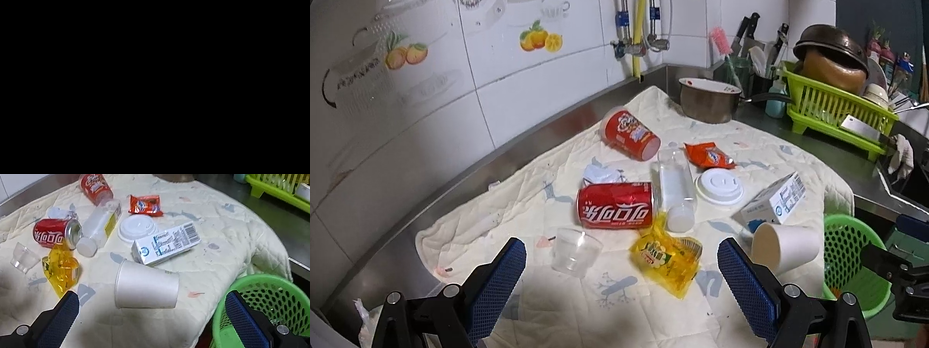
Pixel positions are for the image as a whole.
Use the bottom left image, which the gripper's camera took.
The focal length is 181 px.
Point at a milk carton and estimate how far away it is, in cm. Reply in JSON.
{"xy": [165, 243], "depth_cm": 28.3}
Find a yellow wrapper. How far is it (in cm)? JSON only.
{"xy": [61, 268], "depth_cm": 27.9}
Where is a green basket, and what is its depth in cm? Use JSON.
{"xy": [290, 303], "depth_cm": 33.6}
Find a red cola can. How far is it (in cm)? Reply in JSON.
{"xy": [57, 232], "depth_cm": 33.7}
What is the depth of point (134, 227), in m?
0.389
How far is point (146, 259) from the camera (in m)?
0.270
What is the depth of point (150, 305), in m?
0.243
